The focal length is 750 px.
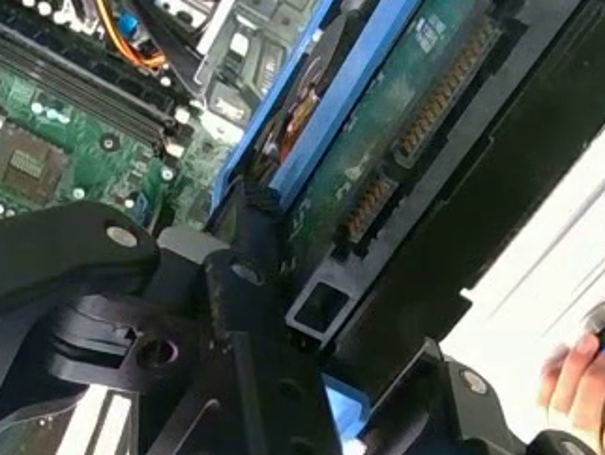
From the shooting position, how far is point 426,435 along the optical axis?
116 millimetres

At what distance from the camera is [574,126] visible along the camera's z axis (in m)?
0.113

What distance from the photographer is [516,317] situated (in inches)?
20.40

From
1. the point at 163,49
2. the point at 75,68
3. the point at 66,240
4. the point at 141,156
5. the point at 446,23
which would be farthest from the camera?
the point at 141,156

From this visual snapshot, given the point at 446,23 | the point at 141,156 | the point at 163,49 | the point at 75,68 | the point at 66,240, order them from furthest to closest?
the point at 141,156
the point at 75,68
the point at 163,49
the point at 446,23
the point at 66,240

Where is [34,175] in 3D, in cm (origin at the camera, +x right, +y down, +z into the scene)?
(-16.4, -3.2, 45.2)

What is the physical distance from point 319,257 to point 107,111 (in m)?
0.329

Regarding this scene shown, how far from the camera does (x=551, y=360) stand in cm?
53.4

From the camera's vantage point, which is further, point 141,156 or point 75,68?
point 141,156

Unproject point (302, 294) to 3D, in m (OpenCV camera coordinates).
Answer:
(0.000, 0.011, 0.124)

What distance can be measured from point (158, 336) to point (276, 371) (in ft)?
0.085

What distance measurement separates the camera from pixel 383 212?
0.122 metres

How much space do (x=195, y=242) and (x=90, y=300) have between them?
0.026m

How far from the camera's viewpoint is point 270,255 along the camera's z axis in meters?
0.138

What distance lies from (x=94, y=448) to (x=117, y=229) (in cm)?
39.4

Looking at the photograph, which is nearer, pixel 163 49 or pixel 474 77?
pixel 474 77

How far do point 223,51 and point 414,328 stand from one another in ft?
0.631

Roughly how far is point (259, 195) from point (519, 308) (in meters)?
0.397

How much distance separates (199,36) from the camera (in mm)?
365

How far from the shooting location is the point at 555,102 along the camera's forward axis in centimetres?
11.3

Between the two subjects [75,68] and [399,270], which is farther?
[75,68]

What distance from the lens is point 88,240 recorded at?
104 mm

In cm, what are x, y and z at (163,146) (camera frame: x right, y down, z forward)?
(-7.9, -4.5, 42.6)
